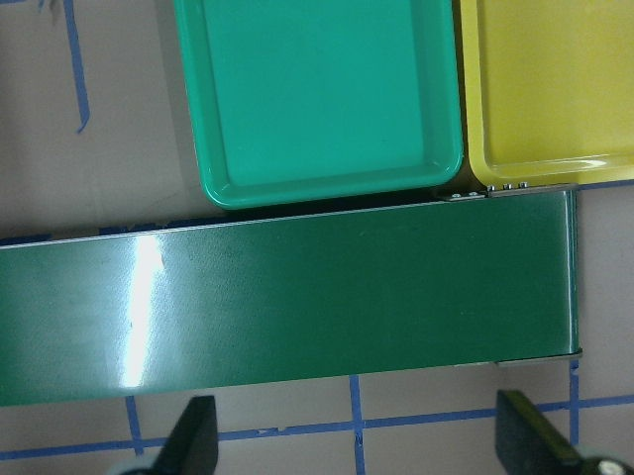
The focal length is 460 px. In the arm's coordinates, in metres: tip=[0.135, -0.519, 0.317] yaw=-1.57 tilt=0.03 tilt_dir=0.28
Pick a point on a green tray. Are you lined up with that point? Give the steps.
Green tray: pixel (324, 98)
Going straight down, the gripper lands at: (335, 279)
Offset right in the image ~ -0.007 m
Offset up in the image ~ 0.171 m
Image right, in the arm's axes = (cos(yaw), sin(yaw)) = (cos(-1.57), sin(-1.57)) = (0.001, -1.000)
Image up, in the arm's axes = (-sin(yaw), cos(yaw)) = (1.000, 0.001)
Move = offset right * image right + offset up * image up = -0.007 * (0.001, -1.000) + 0.171 * (1.000, 0.001) = (0.171, 0.007) m
New position = tip + move = (0.135, -0.519) + (0.171, 0.007) = (0.306, -0.512) m
Distance to move = sqrt(0.171**2 + 0.007**2) = 0.171 m
Lined up (within 0.02 m)? 0.171 >= 0.02, so no
